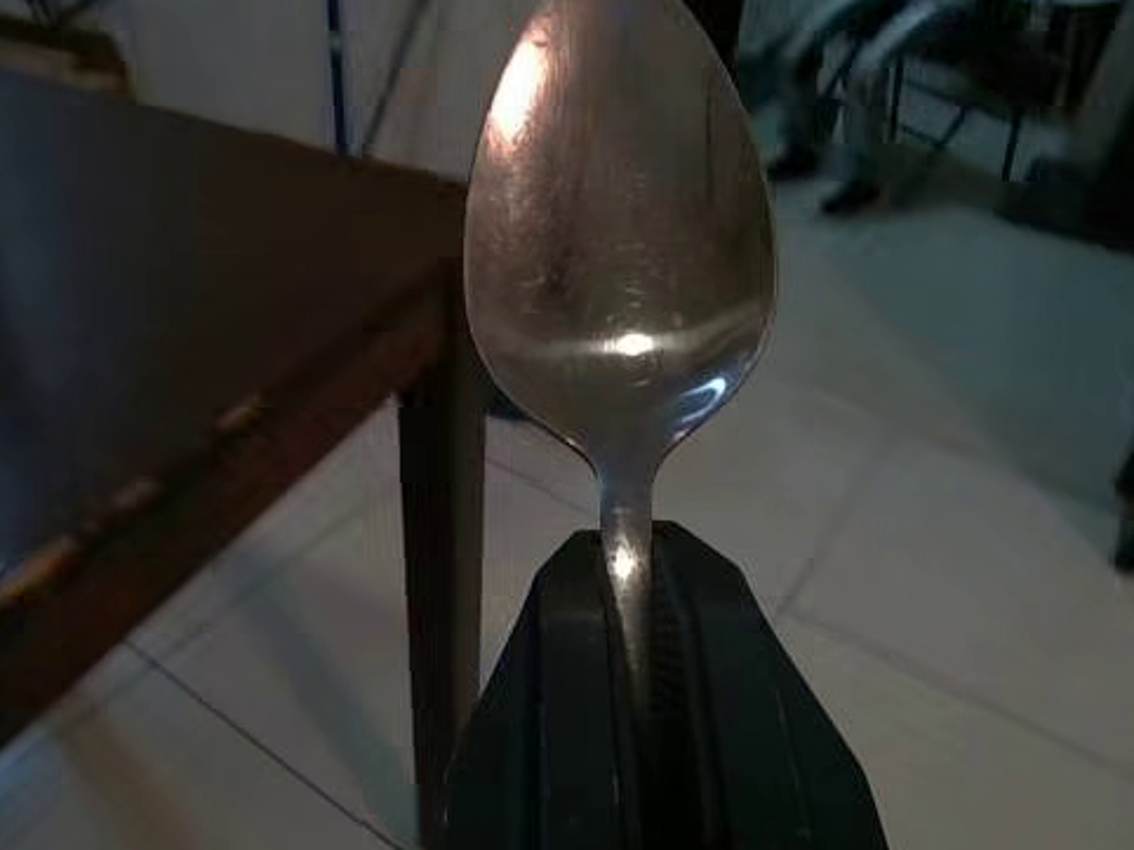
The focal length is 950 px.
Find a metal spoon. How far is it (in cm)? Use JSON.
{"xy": [619, 231], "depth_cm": 12.1}
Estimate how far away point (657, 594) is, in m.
0.092
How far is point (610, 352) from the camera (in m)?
0.120
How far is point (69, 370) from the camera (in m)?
0.319
